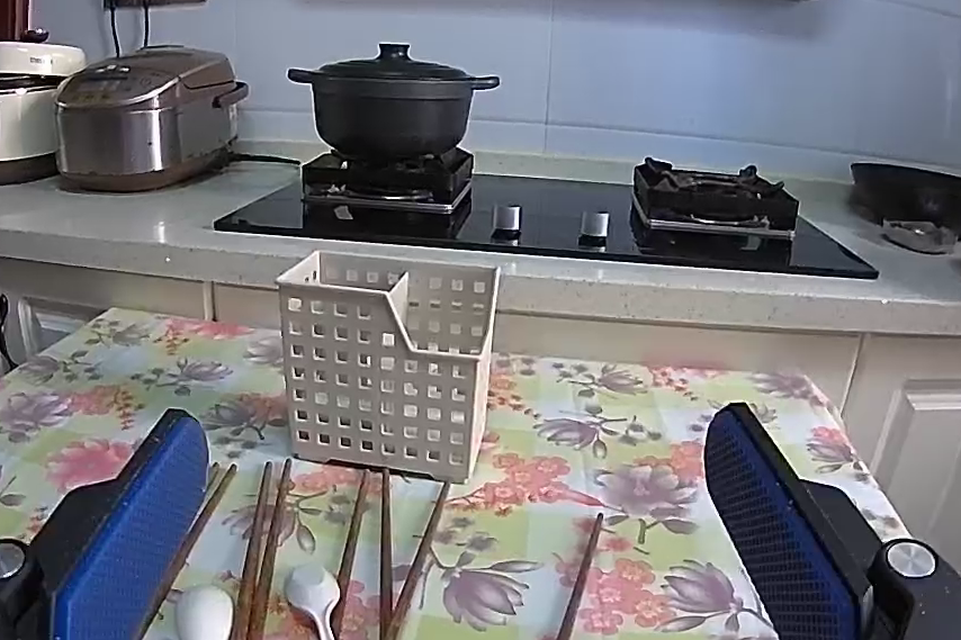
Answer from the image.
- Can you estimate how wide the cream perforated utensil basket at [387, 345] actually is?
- 5.7 in
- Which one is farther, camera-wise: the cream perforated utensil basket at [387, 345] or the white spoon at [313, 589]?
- the cream perforated utensil basket
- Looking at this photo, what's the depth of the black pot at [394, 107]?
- 35.0 in
